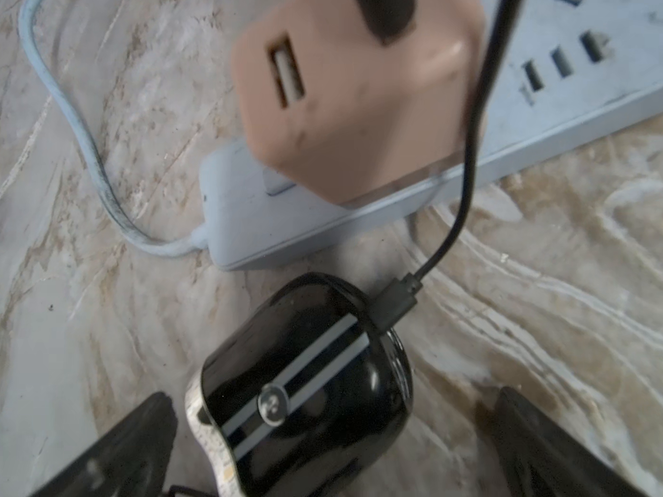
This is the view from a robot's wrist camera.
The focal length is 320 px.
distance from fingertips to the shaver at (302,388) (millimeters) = 15
